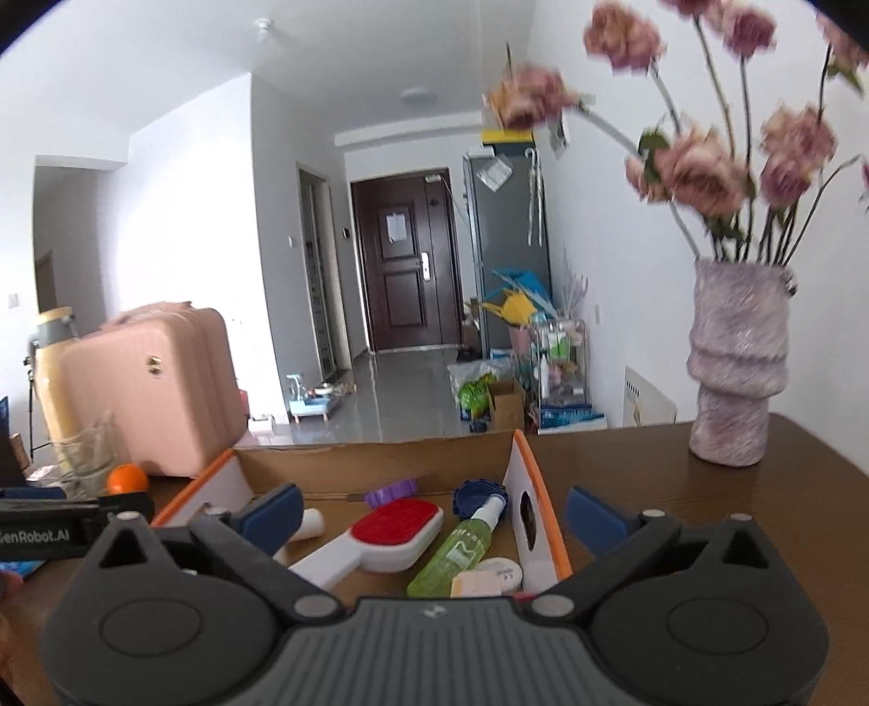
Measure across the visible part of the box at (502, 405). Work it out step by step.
Physical size ≈ 19.2 cm
Edge pixels: (489, 406), (523, 404)
Apparent size = √((523 - 489)² + (406 - 404)²) = 34 px
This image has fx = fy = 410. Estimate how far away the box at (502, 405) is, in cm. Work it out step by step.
Depth = focal length · physical size / apparent size = 410 · 19.2 / 34 = 231.5 cm
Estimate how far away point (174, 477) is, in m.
0.518
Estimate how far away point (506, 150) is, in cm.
263.8
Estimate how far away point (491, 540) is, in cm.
35.1
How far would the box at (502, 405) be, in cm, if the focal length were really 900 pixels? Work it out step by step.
Depth = focal length · physical size / apparent size = 900 · 19.2 / 34 = 508.2 cm
